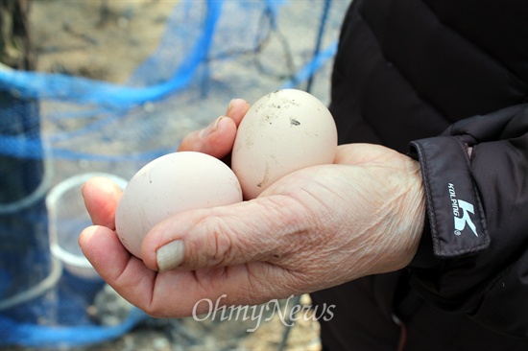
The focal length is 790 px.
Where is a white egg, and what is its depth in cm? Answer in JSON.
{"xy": [172, 193], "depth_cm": 34.3}
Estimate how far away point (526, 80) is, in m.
0.334
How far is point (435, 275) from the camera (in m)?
0.332
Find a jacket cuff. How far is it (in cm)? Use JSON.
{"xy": [448, 201], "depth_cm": 31.7}
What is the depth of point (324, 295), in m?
0.445
